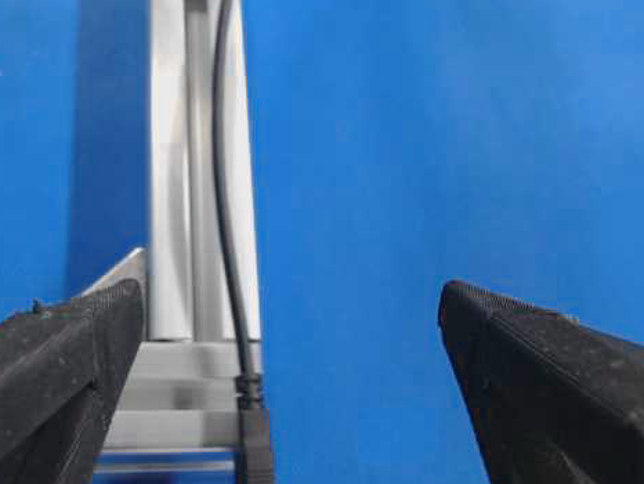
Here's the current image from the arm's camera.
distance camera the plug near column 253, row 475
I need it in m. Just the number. 0.21
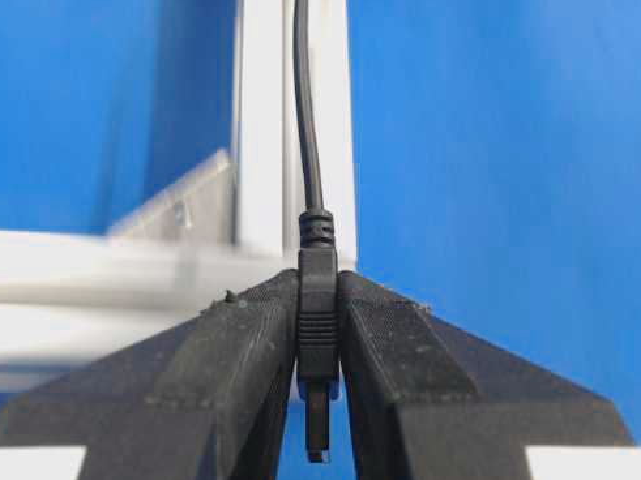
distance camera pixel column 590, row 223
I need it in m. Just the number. 0.26
